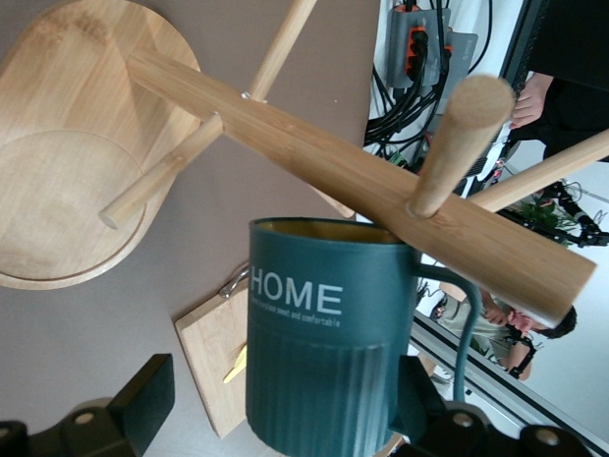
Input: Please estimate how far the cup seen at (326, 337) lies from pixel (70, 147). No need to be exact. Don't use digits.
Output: Two hundred twenty-four millimetres.
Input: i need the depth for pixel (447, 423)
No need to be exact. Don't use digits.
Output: One hundred two millimetres.
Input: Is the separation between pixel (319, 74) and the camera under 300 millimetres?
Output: No.
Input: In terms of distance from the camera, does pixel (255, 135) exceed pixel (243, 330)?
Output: No.
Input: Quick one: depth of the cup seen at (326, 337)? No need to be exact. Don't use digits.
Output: One hundred forty-eight millimetres.
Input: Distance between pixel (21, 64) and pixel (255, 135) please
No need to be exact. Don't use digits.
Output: One hundred fifty-two millimetres.
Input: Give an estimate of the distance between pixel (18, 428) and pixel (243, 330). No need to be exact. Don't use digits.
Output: Four hundred twenty-six millimetres.
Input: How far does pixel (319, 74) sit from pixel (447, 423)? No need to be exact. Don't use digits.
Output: Three hundred eighty-one millimetres.
